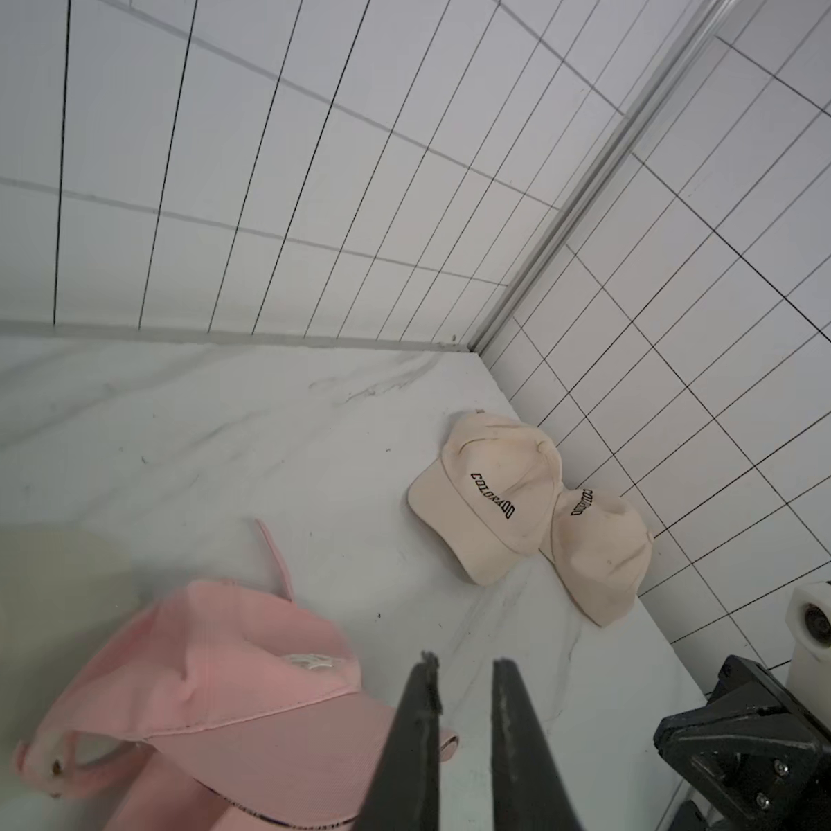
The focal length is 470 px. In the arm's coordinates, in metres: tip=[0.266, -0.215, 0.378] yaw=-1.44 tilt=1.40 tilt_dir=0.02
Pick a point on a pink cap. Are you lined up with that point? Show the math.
Pink cap: at (226, 679)
Spot straight below the gripper: below the image
Offset right in the image ≈ -0.015 m
Offset up in the image ≈ 0.089 m
Image right, in the arm's axes = (cos(yaw), sin(yaw)) = (cos(-1.44), sin(-1.44)) = (0.130, -0.991)
Image up, in the arm's axes = (-sin(yaw), cos(yaw)) = (0.991, 0.130)
Move = offset right · image right + offset up · image up = -0.015 · (0.130, -0.991) + 0.089 · (0.991, 0.130) = (0.086, 0.026) m
New position = tip + move = (0.266, -0.215) + (0.086, 0.026) = (0.352, -0.189) m
Distance to move = √(0.086² + 0.026²) = 0.090 m
Lined up (within 0.02 m)? 0.090 ≥ 0.02, so no
